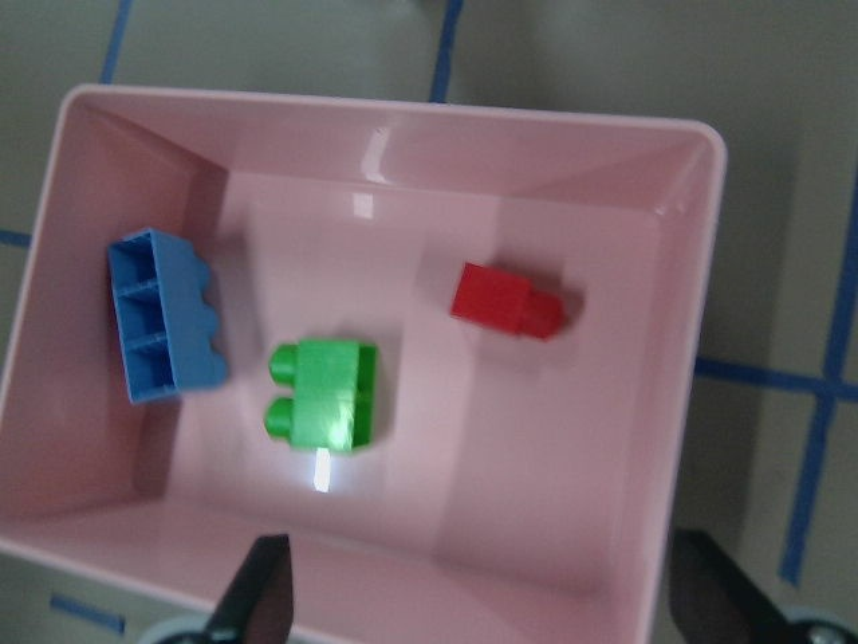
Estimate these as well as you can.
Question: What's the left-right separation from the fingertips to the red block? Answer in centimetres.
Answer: right: 2.3 cm

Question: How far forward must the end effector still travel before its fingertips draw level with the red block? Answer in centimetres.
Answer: 17.7 cm

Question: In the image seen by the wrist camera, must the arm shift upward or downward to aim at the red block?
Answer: up

